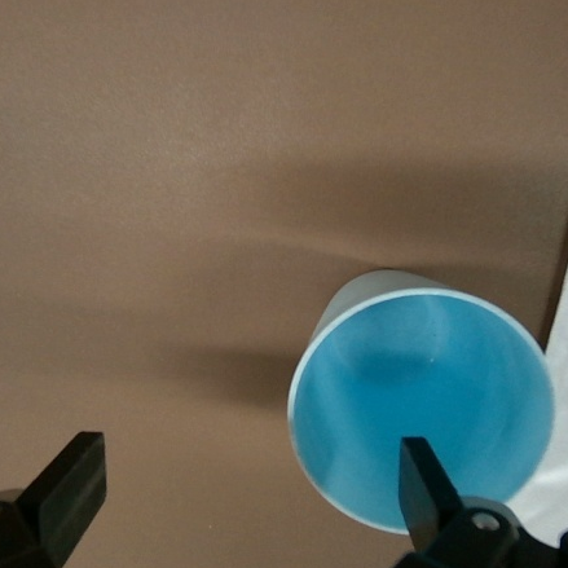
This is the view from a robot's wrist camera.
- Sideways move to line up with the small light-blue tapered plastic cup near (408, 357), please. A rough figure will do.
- 0.07 meters to the right, roughly.
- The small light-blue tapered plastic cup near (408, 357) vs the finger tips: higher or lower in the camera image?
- The small light-blue tapered plastic cup near (408, 357) is higher in the camera image.
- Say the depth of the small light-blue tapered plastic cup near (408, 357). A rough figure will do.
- The small light-blue tapered plastic cup near (408, 357) sits about 0.23 meters away.
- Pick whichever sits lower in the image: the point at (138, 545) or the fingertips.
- The point at (138, 545) is lower in the image.
